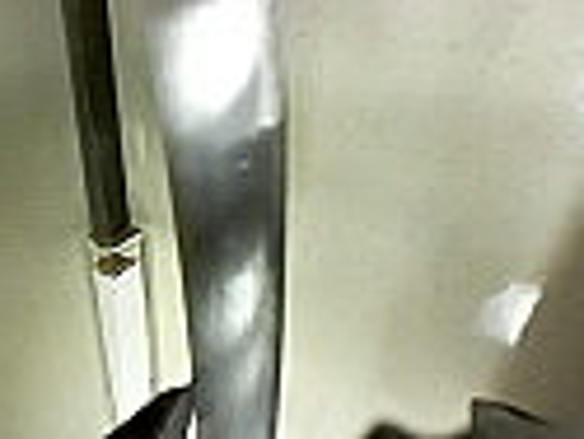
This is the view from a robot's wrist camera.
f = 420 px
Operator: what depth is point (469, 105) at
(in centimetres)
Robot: 53.7cm
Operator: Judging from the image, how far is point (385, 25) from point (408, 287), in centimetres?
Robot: 36.5cm
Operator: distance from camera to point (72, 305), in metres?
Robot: 0.797m
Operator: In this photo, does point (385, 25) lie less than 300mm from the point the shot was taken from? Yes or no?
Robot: no
